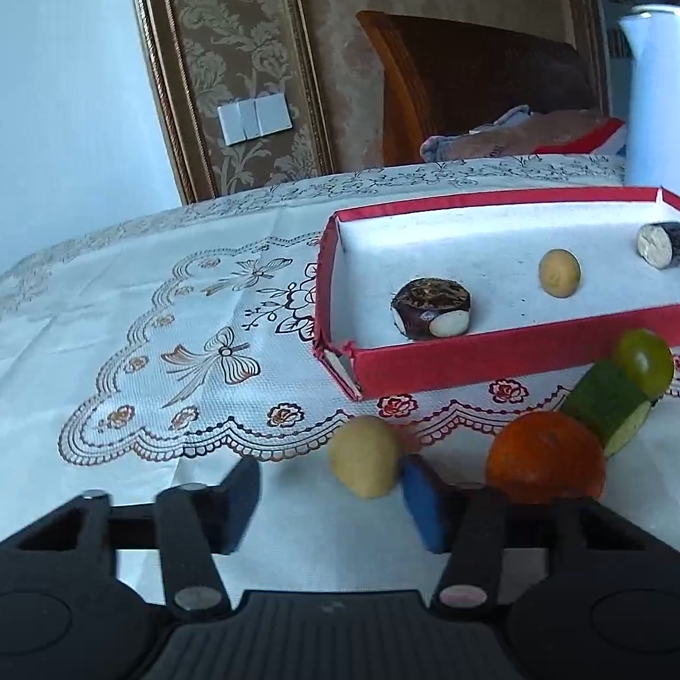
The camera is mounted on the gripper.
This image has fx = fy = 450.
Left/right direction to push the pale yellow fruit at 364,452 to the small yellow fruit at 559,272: right.
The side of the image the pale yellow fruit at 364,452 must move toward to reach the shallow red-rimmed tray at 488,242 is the right.
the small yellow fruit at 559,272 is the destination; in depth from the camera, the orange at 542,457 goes farther
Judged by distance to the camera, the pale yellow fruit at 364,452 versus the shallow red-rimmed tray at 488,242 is closer.
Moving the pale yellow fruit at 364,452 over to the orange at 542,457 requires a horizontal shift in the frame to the right.
